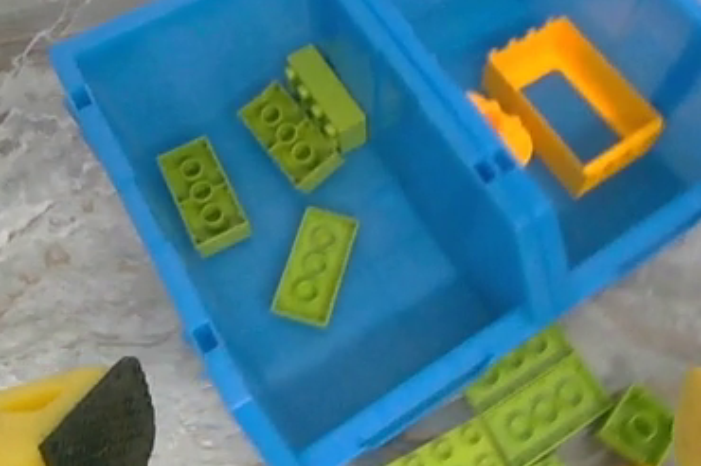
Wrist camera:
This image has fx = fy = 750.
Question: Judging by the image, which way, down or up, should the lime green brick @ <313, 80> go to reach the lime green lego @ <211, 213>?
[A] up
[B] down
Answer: [B]

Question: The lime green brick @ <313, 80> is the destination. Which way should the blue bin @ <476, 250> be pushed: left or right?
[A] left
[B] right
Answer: [A]

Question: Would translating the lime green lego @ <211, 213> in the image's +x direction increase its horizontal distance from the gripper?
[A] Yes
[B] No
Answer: [B]

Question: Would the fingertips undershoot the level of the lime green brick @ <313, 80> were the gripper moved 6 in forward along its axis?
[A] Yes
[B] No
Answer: [A]

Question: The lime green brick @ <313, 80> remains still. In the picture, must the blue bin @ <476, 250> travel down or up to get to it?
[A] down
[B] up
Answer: [B]

